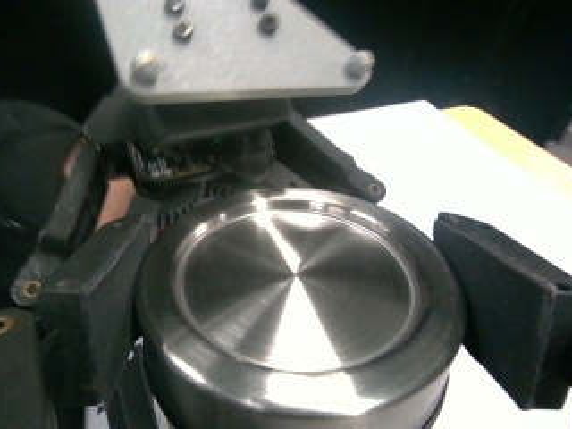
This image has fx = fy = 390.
depth reading for pixel (395, 408) (millimeters) = 63
depth reading for pixel (422, 20) (millimeters) = 1190
depth reading for pixel (567, 235) (millimeters) = 416
